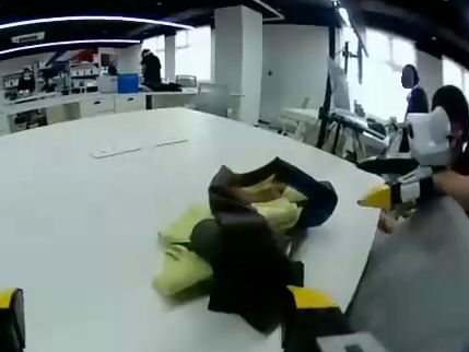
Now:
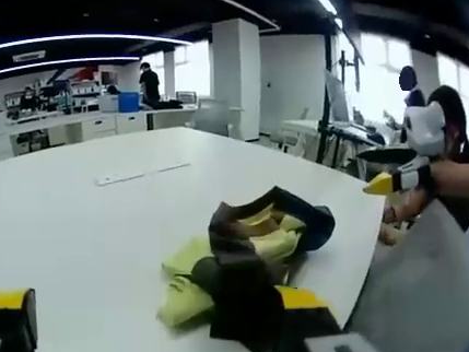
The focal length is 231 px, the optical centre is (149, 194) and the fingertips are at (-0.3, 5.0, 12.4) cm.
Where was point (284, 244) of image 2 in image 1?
[287, 213]
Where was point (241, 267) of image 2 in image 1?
[244, 228]
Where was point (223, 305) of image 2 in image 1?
[222, 272]
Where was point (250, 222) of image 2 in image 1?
[252, 189]
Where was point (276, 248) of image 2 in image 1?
[278, 216]
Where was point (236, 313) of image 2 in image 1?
[237, 281]
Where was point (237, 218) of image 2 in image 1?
[238, 185]
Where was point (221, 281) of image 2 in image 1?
[222, 243]
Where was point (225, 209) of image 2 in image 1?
[226, 174]
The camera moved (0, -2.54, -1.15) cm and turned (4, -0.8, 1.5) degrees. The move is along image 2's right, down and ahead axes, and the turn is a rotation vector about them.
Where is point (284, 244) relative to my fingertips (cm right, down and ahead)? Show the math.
Match in image 1: (287, 213)
Lens distortion: too large to triangulate
Estimated depth ≈ 23.5 cm
Right of the camera ≈ 16.0 cm
Down from the camera ≈ 5.9 cm
From the fingertips = (right, down, depth) − fingertips = (16.0, 5.9, 23.5) − (-0.3, 5.0, 12.4) = (16.3, 0.9, 11.1) cm
Between the fingers? no
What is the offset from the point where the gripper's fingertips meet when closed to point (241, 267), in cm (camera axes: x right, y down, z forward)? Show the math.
Match in image 1: (244, 228)
Lens distortion: too large to triangulate
Estimated depth ≈ 17.5 cm
Right of the camera ≈ 7.7 cm
Down from the camera ≈ 6.1 cm
From the fingertips = (right, down, depth) − fingertips = (7.7, 6.1, 17.5) − (-0.3, 5.0, 12.4) = (8.0, 1.1, 5.1) cm
Between the fingers? no
